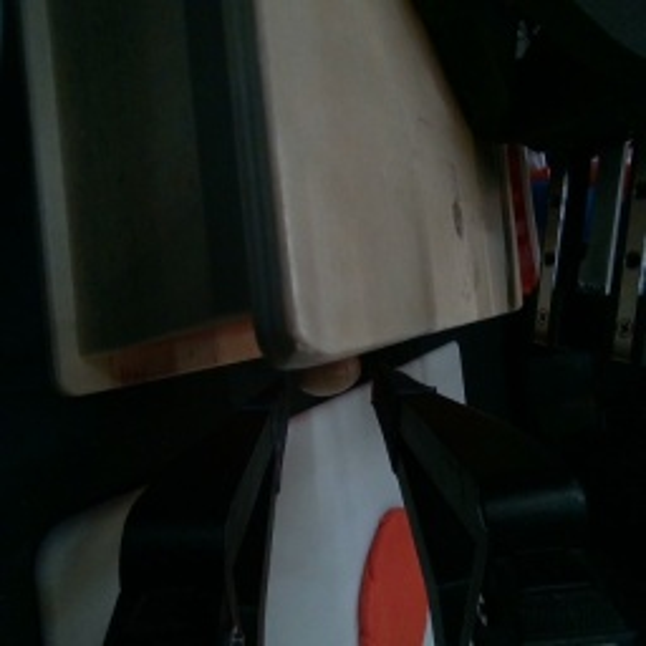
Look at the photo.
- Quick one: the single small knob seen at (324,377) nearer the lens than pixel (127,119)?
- No.
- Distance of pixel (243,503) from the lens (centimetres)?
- ~8.2 cm.
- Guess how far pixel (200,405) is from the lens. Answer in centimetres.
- ~16.9 cm.
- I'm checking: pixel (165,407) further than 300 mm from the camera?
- No.
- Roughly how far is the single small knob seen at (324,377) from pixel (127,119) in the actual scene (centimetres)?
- ~7.5 cm.
